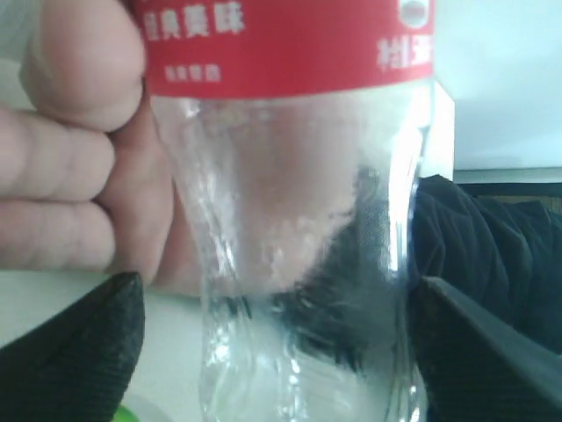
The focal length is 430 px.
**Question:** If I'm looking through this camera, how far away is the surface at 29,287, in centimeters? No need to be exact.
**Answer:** 15 cm

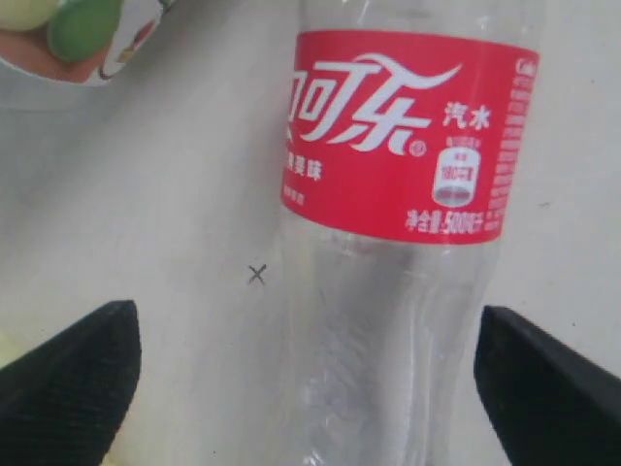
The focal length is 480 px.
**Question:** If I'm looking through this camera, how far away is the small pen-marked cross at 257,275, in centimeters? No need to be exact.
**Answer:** 18 cm

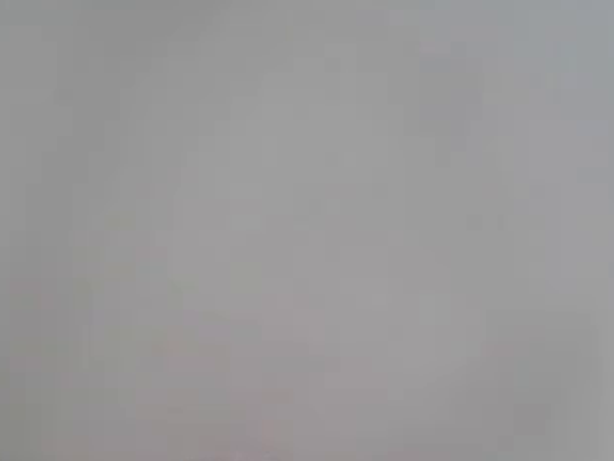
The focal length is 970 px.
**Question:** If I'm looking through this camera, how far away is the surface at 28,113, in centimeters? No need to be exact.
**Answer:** 58 cm

